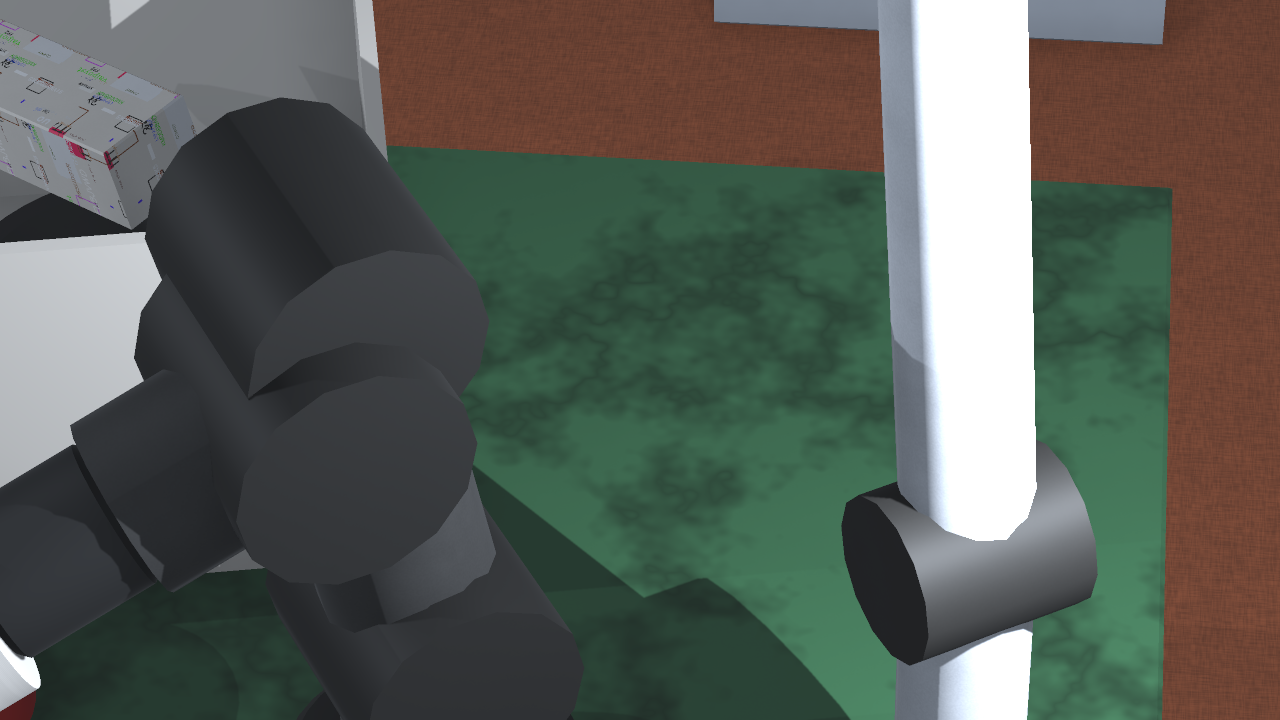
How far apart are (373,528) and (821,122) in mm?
1902

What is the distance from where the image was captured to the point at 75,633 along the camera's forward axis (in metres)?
1.622

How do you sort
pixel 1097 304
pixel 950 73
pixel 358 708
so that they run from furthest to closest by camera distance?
pixel 1097 304 → pixel 358 708 → pixel 950 73

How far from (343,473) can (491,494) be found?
356 mm

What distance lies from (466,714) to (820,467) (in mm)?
287

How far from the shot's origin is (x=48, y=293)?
1.548 metres

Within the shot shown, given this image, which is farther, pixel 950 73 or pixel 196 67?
pixel 196 67

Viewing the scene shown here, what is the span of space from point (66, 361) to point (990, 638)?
1.282ft

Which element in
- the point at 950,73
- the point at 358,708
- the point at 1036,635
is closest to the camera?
the point at 950,73

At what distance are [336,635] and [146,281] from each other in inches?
7.08

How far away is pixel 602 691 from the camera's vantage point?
62.71 inches

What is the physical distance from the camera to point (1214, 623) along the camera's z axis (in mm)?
2784

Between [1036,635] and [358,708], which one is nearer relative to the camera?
[358,708]

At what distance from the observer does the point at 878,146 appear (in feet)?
10.484

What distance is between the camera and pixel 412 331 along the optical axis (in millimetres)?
1330

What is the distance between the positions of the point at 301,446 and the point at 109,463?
68 millimetres

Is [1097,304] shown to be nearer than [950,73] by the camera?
No

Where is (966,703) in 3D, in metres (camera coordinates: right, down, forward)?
(0.112, 0.118, 1.416)

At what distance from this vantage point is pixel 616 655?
5.275 ft

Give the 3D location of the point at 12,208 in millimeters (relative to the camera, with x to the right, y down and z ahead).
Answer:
(-278, -67, 1826)

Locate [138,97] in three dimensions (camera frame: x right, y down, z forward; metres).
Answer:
(-0.193, -0.101, 1.582)

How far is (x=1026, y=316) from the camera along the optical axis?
1335 mm

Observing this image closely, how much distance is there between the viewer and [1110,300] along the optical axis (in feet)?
5.803
